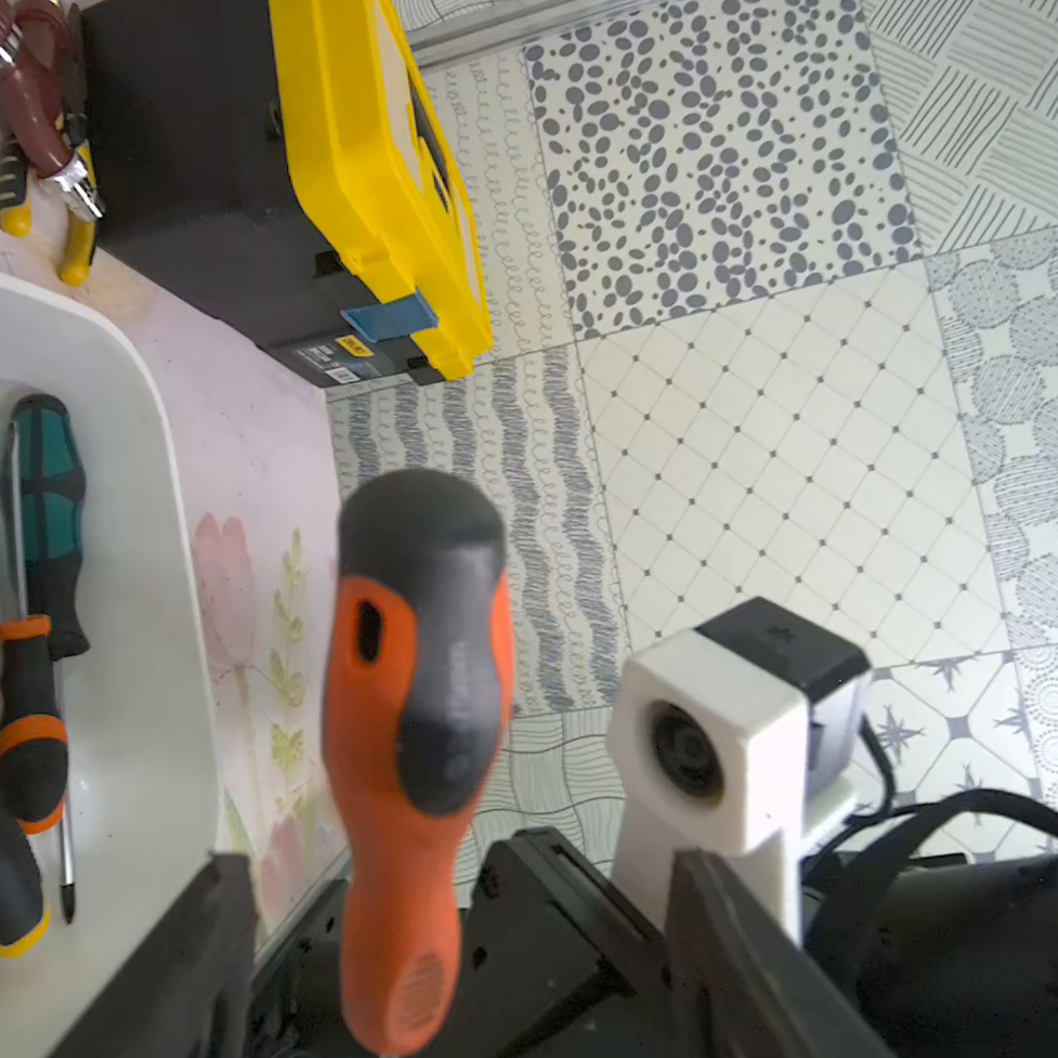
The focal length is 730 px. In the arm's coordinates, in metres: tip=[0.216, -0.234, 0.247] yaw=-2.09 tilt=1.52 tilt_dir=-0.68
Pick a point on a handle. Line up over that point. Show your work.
Handle: at (413, 753)
Where the gripper would land: (416, 905)
Error right in the image ≈ -0.019 m
Error up in the image ≈ 0.007 m
Image right, in the arm's axes = (cos(yaw), sin(yaw)) = (cos(-2.09), sin(-2.09)) = (-0.496, -0.868)
Image up, in the arm's axes = (-sin(yaw), cos(yaw)) = (0.868, -0.496)
Move = error right * image right + error up * image up = -0.019 * (-0.496, -0.868) + 0.007 * (0.868, -0.496) = (0.015, 0.013) m
New position = tip + move = (0.216, -0.234) + (0.015, 0.013) = (0.231, -0.221) m
Length of the move = sqrt(0.015^2 + 0.013^2) = 0.01985 m
Lined up before moving (within 0.02 m)? 0.01985 < 0.02, so yes
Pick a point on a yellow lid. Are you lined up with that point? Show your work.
Yellow lid: at (313, 146)
Where the gripper would land: (416, 905)
Error right in the image ≈ -0.029 m
Error up in the image ≈ 0.347 m
Image right, in the arm's axes = (cos(yaw), sin(yaw)) = (cos(-2.09), sin(-2.09)) = (-0.496, -0.868)
Image up, in the arm's axes = (-sin(yaw), cos(yaw)) = (0.868, -0.496)
Move = error right * image right + error up * image up = -0.029 * (-0.496, -0.868) + 0.347 * (0.868, -0.496) = (0.316, -0.147) m
New position = tip + move = (0.216, -0.234) + (0.316, -0.147) = (0.532, -0.381) m
Length of the move = sqrt(0.316^2 + (-0.147)^2) = 0.349 m
Lined up (within 0.02 m)? 0.349 >= 0.02, so no
